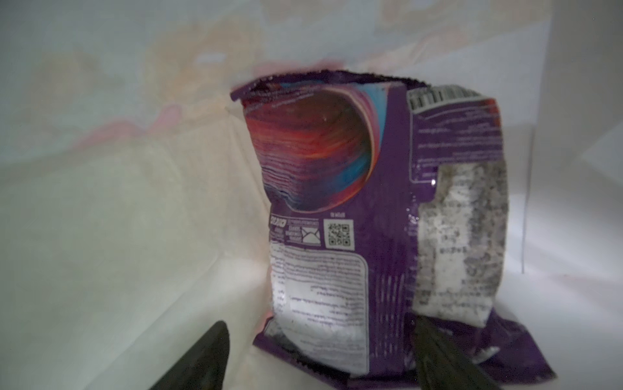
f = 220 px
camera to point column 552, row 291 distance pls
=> 5.2 in
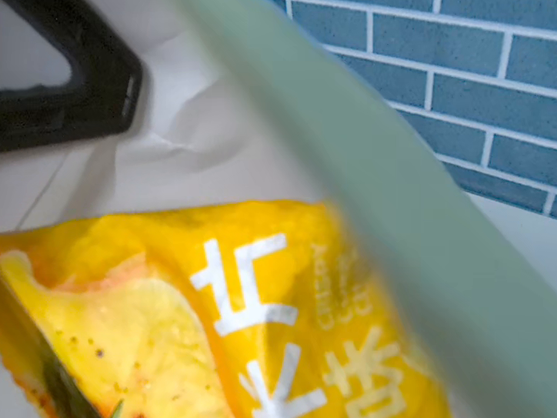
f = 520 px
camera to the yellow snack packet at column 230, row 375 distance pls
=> 3.1 in
